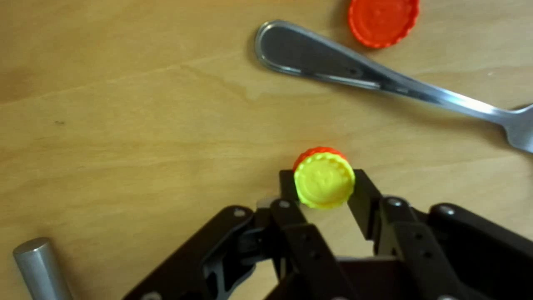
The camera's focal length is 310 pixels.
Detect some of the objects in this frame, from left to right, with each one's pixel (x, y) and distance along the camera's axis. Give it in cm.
1. silver metal rod: [36, 261]; 21.8 cm
2. silver metal fork: [282, 46]; 15.4 cm
3. red plastic bottle cap: [310, 152]; 16.4 cm
4. red plastic bottle cap: [375, 23]; 14.5 cm

